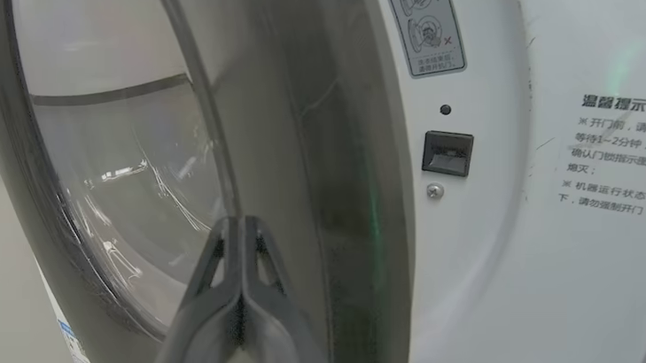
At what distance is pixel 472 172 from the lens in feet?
0.78

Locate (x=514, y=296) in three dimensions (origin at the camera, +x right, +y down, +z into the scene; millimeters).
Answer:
(90, 55, 236)

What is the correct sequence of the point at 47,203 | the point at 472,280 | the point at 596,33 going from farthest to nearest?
the point at 47,203
the point at 472,280
the point at 596,33

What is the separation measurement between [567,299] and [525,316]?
2.2 cm

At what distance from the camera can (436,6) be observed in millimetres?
212

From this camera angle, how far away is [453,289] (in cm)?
26.6

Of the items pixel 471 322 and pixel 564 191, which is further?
pixel 471 322

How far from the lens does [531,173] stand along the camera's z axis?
0.21m

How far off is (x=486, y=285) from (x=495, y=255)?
0.02 m

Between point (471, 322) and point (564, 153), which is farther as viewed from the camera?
point (471, 322)

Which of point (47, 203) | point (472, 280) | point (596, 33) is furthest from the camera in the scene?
point (47, 203)

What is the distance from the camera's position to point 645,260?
0.20 meters

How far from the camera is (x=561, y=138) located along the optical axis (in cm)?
19.8

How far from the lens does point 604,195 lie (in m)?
0.20

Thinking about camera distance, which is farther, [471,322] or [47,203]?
[47,203]

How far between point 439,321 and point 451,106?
126 mm

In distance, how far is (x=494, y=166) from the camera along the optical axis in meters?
0.23

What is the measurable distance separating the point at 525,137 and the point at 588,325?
0.09 metres

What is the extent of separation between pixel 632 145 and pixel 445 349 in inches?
5.77

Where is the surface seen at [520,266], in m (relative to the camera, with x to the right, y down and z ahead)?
(0.090, 0.039, 0.229)

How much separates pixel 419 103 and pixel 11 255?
110.1 cm

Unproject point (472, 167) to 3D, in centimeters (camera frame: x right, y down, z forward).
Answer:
(7.2, -0.7, 23.6)

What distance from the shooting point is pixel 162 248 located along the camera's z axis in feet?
1.26
